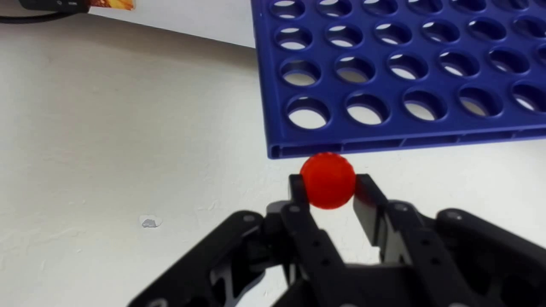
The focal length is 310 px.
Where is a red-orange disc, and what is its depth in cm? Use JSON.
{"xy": [326, 172], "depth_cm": 16.7}
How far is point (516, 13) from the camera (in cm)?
23.0
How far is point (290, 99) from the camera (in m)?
0.182
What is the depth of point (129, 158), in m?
0.328
